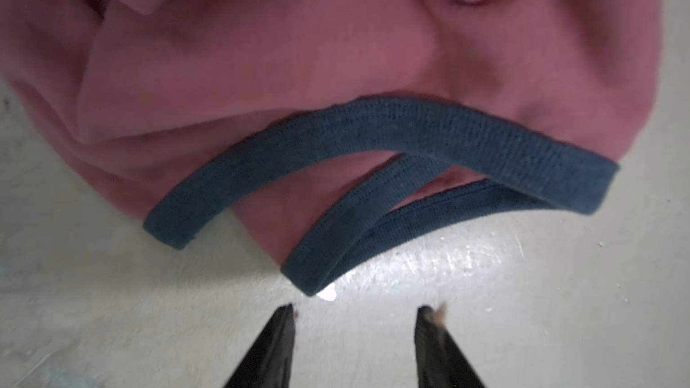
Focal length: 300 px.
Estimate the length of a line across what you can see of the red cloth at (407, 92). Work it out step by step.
Actual size: about 18.8 cm
Edges: (16, 92), (655, 92)
Size in pixels = 655 - 16 = 639 px
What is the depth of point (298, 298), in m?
0.14
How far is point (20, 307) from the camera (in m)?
0.12
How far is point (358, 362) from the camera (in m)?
0.14
